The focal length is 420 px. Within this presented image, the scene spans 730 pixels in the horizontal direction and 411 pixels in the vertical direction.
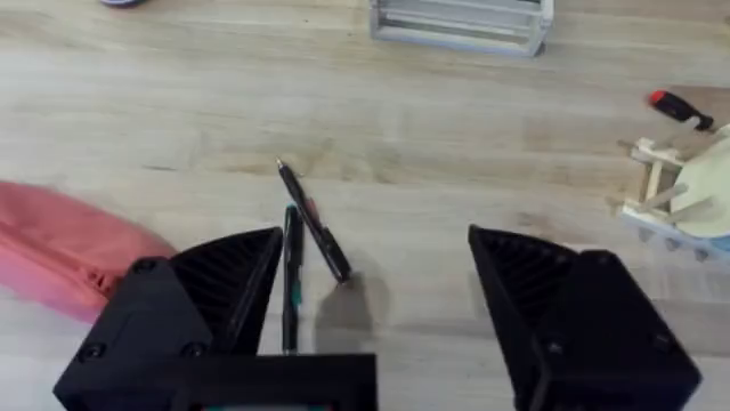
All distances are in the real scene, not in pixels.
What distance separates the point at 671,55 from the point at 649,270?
24.7cm

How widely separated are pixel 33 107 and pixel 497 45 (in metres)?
0.50

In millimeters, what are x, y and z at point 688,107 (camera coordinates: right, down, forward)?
(318, -92, 416)

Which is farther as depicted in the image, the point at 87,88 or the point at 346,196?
the point at 87,88

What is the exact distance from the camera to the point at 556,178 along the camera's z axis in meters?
0.41

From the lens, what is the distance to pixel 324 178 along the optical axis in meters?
0.41

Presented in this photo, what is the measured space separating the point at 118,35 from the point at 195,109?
14.0cm

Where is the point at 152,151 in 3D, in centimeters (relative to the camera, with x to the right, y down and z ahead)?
(-22.0, -4.9, 42.3)

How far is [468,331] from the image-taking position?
36.3 centimetres

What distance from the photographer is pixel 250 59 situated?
0.46 metres

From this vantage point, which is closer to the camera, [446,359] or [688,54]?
[446,359]

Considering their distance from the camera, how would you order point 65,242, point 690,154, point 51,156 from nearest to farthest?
point 65,242, point 690,154, point 51,156

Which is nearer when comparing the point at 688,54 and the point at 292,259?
the point at 292,259

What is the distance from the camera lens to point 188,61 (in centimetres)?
45.8

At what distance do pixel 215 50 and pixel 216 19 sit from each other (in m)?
0.04

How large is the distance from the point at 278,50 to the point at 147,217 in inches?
8.76

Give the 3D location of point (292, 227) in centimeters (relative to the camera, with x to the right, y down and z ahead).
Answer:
(-7.2, 2.6, 38.7)

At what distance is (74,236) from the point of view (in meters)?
0.32

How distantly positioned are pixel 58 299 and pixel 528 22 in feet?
1.61

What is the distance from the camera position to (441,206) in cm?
40.0

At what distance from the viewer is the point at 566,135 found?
0.42m

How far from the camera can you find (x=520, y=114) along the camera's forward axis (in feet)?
1.42

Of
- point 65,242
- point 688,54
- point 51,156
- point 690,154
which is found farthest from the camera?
point 688,54
